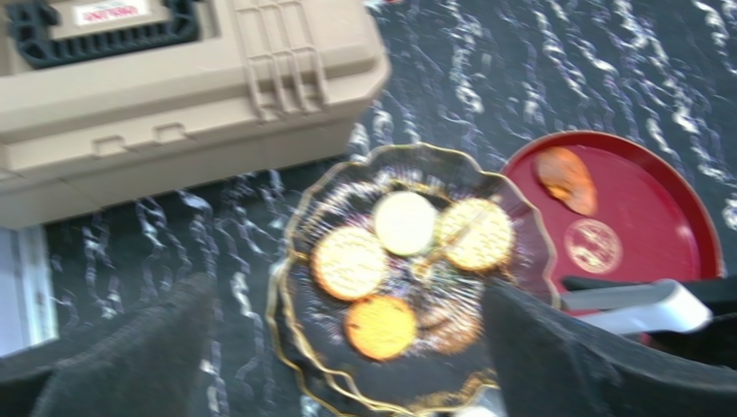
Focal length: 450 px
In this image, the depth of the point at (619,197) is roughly 23.8 inches.
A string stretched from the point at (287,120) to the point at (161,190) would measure 8.4 inches.
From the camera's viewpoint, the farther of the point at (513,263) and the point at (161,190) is the point at (161,190).
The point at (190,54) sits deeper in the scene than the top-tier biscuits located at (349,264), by 2.7 inches.
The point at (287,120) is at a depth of 15.6 inches.
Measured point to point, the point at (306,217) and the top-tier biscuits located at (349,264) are 1.7 inches apart.
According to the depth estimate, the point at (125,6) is 15.0 inches from the camera.
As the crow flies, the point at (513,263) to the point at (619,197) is 15.7 inches.
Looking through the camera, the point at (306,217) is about 11.6 inches away.
